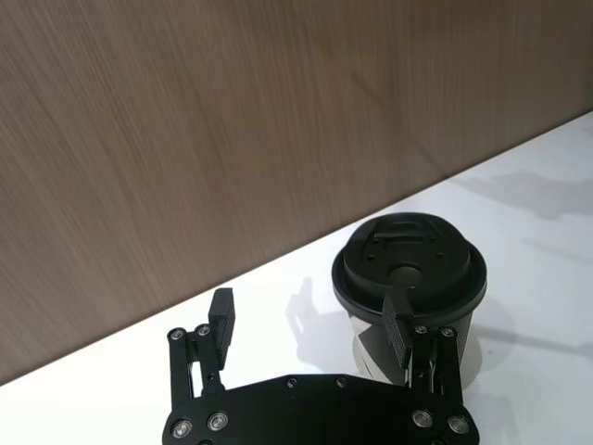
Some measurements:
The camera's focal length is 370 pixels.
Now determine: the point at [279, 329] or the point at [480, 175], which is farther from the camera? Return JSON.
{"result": "point at [480, 175]"}
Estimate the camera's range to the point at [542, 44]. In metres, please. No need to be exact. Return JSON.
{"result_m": 0.45}
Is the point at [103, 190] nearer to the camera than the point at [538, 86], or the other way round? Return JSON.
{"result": "point at [103, 190]"}
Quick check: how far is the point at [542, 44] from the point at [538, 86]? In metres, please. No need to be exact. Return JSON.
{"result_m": 0.05}
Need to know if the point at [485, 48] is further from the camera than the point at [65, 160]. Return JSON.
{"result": true}
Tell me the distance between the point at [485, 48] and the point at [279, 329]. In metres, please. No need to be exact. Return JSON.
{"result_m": 0.38}
